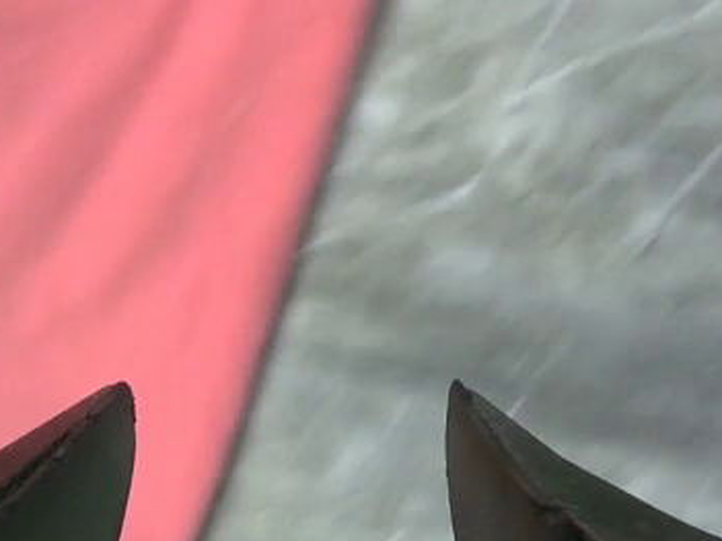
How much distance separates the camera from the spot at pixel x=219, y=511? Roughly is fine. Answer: 0.21 m
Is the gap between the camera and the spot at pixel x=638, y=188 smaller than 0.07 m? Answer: nope
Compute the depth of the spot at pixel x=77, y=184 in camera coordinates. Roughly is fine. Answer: 0.19 m
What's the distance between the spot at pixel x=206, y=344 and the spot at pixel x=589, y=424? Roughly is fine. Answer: 0.09 m
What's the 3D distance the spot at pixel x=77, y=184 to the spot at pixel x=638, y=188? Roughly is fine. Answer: 0.13 m
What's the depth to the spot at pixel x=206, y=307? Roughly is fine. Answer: 0.19 m
